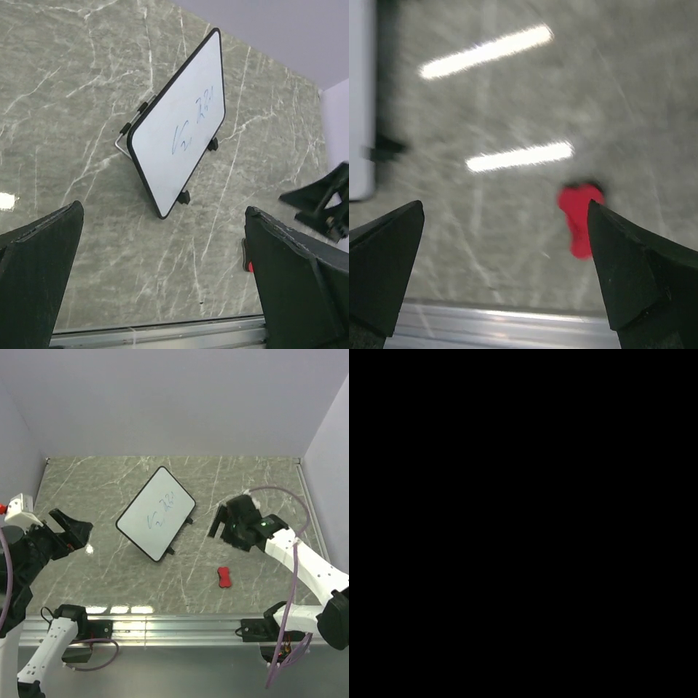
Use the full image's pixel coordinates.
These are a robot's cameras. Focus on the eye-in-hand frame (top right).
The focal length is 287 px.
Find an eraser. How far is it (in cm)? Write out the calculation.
Location: (580, 218)
Edges: (578, 184), (589, 257)
Span in pixels = sqrt((589 - 578)^2 + (257 - 184)^2) = 74 px
Actual span: about 7.0 cm
Distance from the camera = focal length * actual span / span in pixels = 287 * 7.0 / 74 = 27.1 cm
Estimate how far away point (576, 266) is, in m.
0.296
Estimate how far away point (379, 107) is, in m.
0.298
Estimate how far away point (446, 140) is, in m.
0.292
